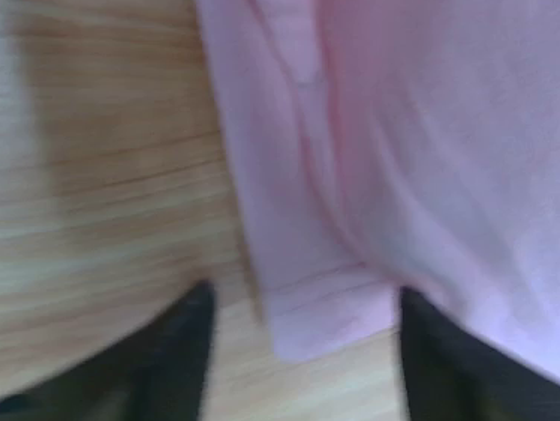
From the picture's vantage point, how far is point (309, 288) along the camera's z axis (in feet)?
0.523

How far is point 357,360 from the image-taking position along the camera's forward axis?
0.575 feet

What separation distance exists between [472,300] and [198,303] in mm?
60

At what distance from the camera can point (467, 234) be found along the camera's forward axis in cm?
11.2

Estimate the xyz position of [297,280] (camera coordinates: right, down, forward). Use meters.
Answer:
(0.005, 0.019, 0.157)

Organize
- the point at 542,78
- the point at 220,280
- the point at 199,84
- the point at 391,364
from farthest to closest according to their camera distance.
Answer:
1. the point at 391,364
2. the point at 220,280
3. the point at 199,84
4. the point at 542,78

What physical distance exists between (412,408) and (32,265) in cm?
9.3

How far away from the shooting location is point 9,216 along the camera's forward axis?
0.432 feet

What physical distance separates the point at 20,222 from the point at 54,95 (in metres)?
0.030

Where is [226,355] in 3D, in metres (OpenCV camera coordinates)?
(-0.015, 0.040, 0.163)

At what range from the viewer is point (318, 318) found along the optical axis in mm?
164

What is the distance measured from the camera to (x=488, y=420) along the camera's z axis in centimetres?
7.5

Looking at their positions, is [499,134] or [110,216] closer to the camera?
[499,134]

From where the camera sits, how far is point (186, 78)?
0.128 meters

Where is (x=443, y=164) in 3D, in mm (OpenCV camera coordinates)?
(29, -8, 103)

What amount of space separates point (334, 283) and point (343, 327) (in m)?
0.015

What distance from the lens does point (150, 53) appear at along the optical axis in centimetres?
12.4

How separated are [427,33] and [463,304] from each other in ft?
0.192

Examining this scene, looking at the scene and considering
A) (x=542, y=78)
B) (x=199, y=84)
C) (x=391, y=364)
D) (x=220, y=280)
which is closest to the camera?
(x=542, y=78)

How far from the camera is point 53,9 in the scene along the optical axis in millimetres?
116

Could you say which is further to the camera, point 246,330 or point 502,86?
point 246,330

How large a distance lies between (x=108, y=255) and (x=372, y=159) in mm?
69

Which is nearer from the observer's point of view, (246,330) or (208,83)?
(208,83)
